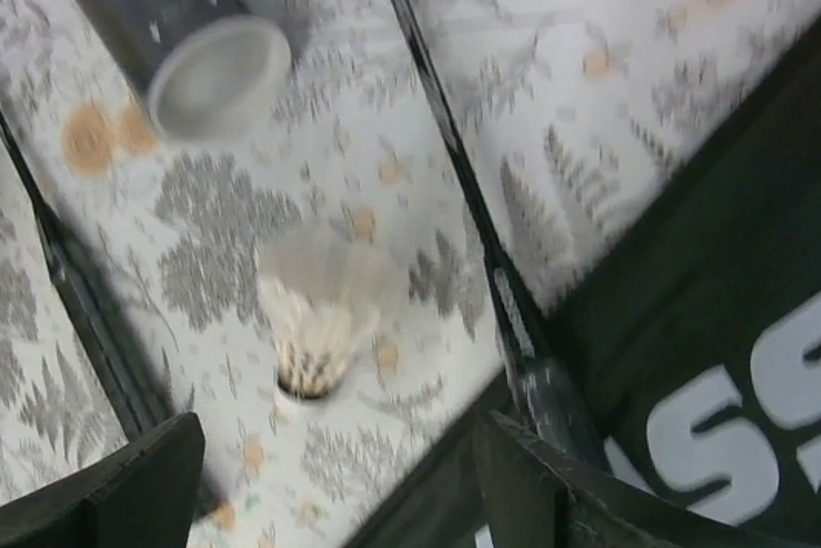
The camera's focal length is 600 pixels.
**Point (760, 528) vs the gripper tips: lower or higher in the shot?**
Lower

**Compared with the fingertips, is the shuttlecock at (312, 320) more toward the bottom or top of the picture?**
Top

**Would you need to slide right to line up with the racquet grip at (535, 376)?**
Yes

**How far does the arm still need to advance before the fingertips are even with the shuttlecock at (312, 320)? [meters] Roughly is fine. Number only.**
0.07

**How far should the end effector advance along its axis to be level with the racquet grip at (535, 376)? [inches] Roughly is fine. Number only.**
2

